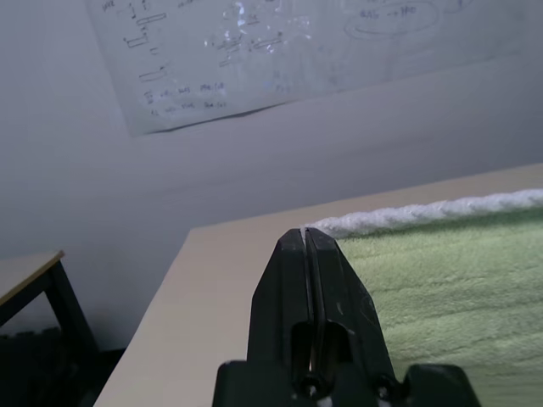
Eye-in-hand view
The spot at pixel (77, 63) sits 107.3 centimetres from the camera.
Ranking the spot at pixel (298, 13) and the spot at pixel (333, 264) by depth, the farther comes out as the spot at pixel (298, 13).
From the spot at pixel (337, 198) to the spot at pixel (77, 63) it is 99.4 centimetres.
The distance between the lens and the spot at pixel (333, 192) is 124.7 centimetres.
The depth of the spot at pixel (64, 131) is 113.6 centimetres.
The range from the camera to the spot at pixel (468, 14) is 107.9 centimetres.
